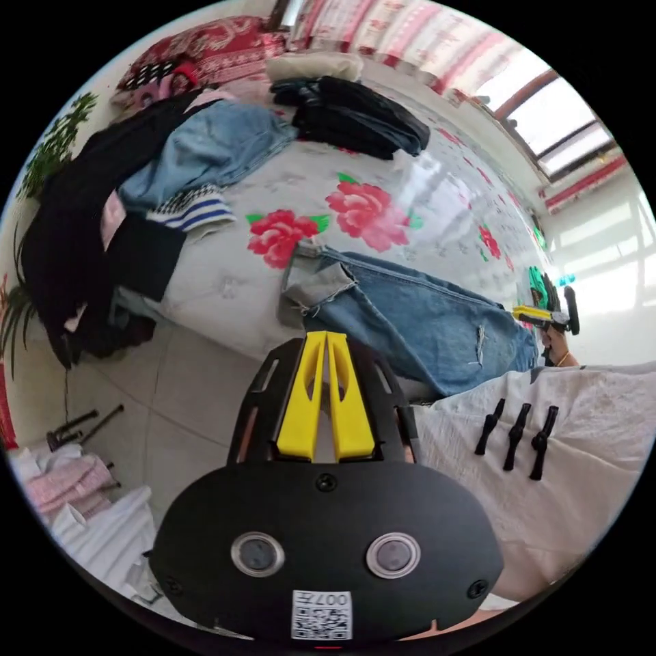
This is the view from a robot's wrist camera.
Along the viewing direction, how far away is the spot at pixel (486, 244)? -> 492 mm.
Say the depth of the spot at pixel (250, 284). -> About 266 mm.
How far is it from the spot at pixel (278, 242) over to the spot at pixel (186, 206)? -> About 180 mm.
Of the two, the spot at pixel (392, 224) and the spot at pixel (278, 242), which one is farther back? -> The spot at pixel (392, 224) is further away.
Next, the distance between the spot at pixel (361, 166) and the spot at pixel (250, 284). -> 423 mm or so.
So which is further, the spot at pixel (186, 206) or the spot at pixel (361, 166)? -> The spot at pixel (361, 166) lies farther out.
